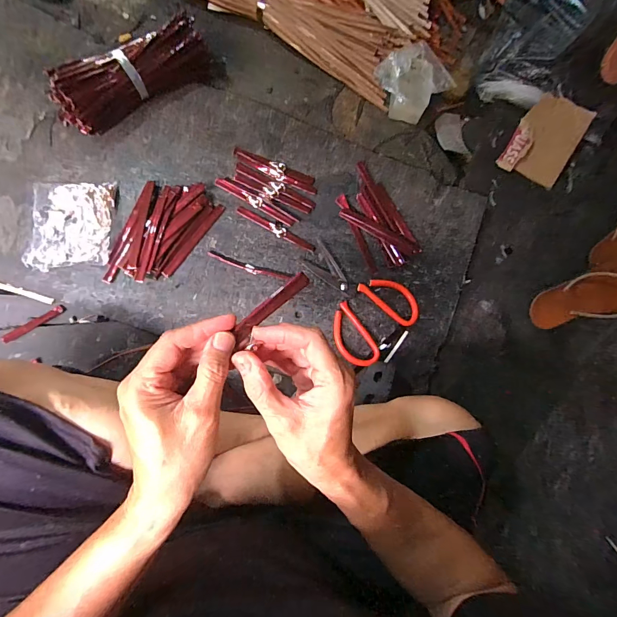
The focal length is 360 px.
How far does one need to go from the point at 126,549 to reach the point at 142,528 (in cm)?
1.7

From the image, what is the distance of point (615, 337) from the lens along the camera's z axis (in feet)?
2.08

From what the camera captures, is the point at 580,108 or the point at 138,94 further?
the point at 580,108

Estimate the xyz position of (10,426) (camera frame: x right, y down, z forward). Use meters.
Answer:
(-0.285, 0.112, 0.339)

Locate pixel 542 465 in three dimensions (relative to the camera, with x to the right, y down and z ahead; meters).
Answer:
(0.407, 0.272, 0.617)

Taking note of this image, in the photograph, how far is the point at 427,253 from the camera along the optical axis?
0.61 metres

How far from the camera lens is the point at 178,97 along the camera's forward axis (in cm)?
59.5

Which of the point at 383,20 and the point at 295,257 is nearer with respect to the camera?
the point at 295,257

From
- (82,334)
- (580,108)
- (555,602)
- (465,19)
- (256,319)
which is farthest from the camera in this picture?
(465,19)

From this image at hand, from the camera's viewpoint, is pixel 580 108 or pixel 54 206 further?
pixel 580 108

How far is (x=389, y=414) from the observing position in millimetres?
459

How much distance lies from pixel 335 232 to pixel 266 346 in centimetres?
36.7

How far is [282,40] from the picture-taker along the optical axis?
664mm

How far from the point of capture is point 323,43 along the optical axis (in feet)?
2.19

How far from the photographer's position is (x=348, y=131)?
640 millimetres

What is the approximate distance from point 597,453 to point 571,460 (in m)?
0.05

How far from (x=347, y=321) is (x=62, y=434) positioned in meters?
0.40

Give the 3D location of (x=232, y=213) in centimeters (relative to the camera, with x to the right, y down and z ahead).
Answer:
(-12.5, -15.6, 58.7)

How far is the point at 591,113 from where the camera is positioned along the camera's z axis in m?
0.67

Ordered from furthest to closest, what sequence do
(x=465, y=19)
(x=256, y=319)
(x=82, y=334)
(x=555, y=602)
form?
1. (x=465, y=19)
2. (x=555, y=602)
3. (x=82, y=334)
4. (x=256, y=319)

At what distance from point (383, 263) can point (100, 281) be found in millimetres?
449

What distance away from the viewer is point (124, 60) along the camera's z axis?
0.54 metres

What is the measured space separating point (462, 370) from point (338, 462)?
430mm
